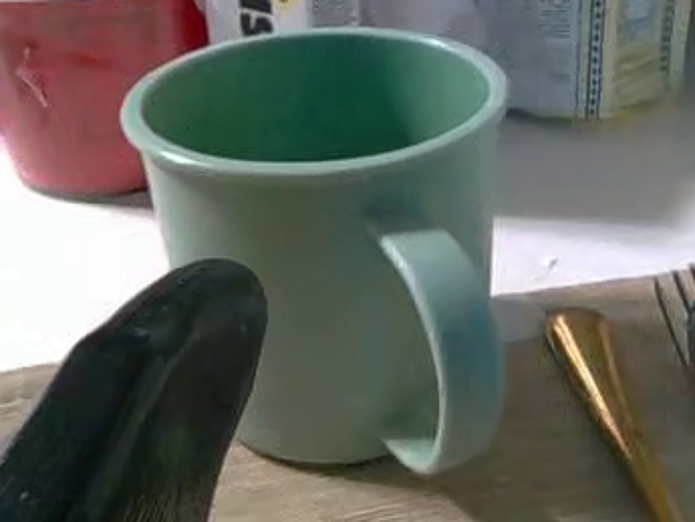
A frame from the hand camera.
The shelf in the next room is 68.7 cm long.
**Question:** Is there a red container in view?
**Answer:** Yes, at the upper left.

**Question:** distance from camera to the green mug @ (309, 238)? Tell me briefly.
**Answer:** About 15.2 centimeters from the camera.

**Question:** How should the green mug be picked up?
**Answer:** Grip it firmly by its handle and keep it upright.

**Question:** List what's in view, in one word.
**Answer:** Tableware

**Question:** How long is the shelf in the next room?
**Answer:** The shelf in the next room is 68.7 cm long.

